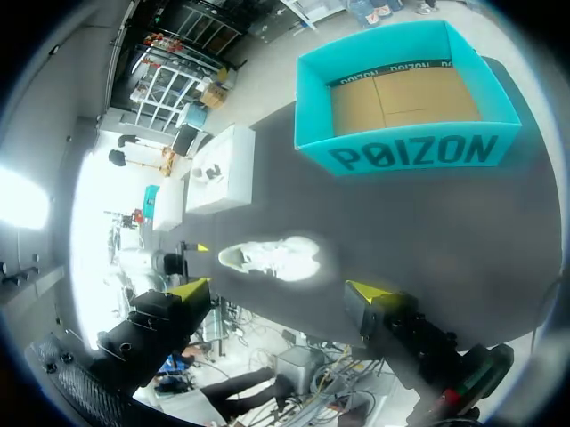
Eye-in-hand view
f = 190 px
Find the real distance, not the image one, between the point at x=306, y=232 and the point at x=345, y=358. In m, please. Approx. 0.996 meters
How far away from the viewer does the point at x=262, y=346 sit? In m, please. Approx. 1.523 meters
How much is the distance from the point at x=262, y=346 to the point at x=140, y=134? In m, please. Approx. 5.173 meters
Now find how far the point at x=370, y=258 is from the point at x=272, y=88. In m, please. Approx. 2.278 meters
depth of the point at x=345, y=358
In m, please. Approx. 0.859 meters
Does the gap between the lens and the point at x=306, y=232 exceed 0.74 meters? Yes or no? No
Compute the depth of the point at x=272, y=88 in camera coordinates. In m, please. Approx. 1.922 meters
